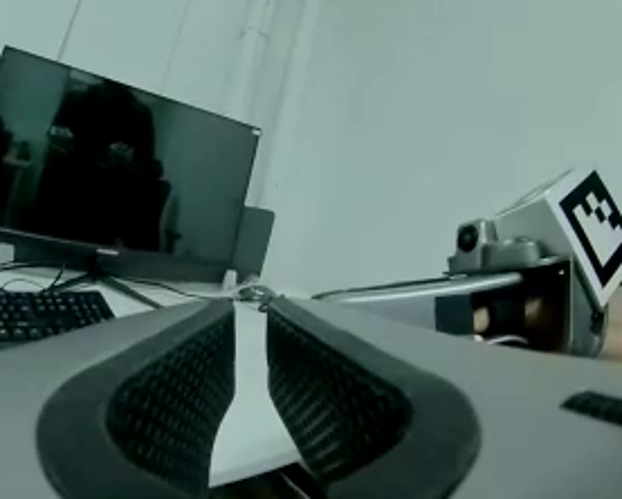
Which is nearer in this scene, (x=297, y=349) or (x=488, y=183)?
(x=297, y=349)

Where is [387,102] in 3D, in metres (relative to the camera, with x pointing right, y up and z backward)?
(0.287, 0.502, -1.131)

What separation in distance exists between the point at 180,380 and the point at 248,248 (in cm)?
96.4

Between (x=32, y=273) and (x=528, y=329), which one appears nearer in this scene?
(x=528, y=329)

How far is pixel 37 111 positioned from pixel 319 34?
1066 millimetres

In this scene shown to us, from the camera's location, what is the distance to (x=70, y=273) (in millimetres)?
717

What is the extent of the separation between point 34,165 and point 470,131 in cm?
113.5

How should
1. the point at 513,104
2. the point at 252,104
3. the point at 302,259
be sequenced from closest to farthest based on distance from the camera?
1. the point at 513,104
2. the point at 252,104
3. the point at 302,259

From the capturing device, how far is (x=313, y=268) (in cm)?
133.4

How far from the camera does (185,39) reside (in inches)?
33.02

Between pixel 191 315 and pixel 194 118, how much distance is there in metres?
0.72

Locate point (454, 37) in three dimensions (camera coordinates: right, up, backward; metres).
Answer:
(0.509, 0.657, -0.955)

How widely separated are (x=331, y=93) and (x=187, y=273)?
874 millimetres

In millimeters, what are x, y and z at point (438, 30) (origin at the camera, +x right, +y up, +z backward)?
(473, 706, -985)

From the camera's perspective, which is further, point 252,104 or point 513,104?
point 252,104

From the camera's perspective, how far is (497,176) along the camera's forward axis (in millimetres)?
927

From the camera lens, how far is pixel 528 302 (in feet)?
0.60

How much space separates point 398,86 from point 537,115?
0.47 meters

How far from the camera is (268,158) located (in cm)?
111.7

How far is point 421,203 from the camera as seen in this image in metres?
1.07

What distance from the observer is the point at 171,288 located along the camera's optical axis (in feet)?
2.86

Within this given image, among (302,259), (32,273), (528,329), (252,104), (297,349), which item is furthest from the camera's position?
(302,259)

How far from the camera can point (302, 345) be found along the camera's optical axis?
4.05 inches
